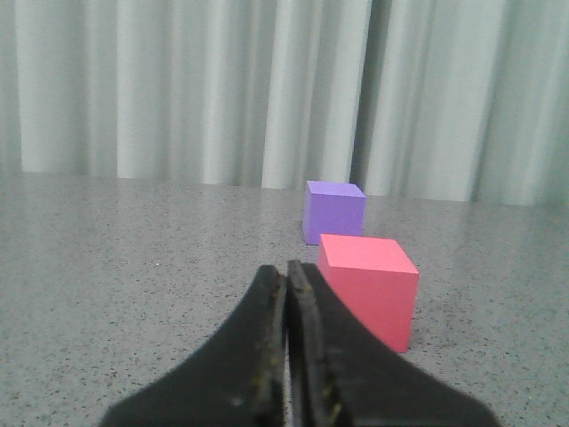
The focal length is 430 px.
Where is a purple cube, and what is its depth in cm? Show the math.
Location: (334, 205)
Endpoints: (304, 212), (362, 216)
Apparent size = √((362 − 304)² + (216 − 212)²) = 58 px
True size ≈ 6.5 cm
Distance from the camera = focal length × true size ÷ apparent size = 430 × 6.5 ÷ 58 = 48.2 cm
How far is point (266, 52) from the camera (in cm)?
69.1
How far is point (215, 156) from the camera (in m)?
0.708
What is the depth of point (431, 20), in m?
0.702
